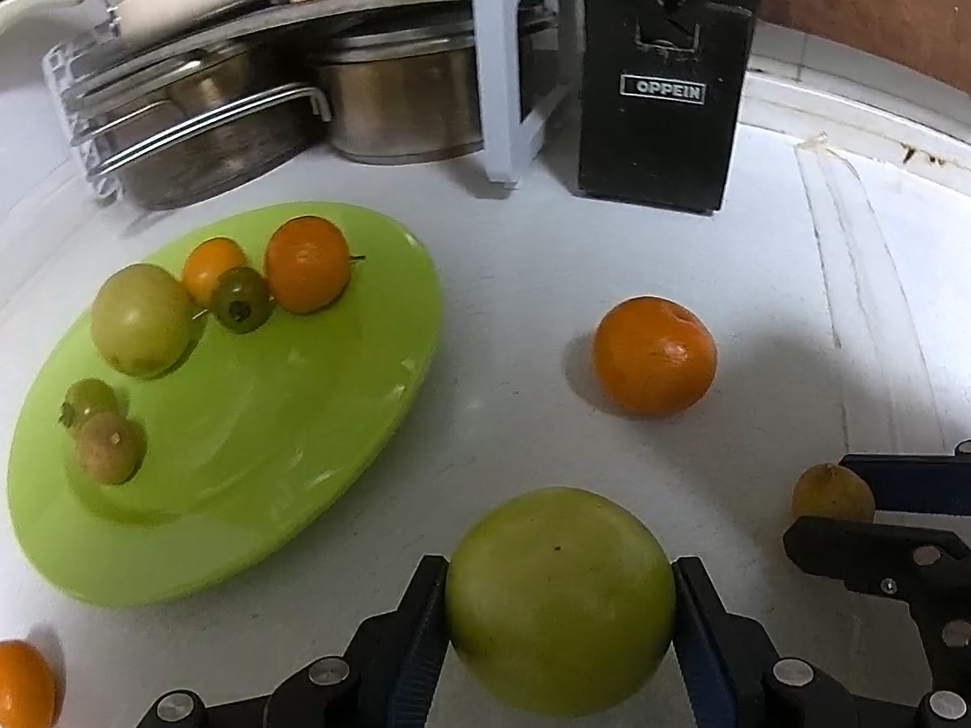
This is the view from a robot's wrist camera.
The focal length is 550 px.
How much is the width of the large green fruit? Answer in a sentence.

That'd be about 44 millimetres.

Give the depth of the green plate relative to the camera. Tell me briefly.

166 millimetres.

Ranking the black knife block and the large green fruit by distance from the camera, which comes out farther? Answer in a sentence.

That would be the black knife block.

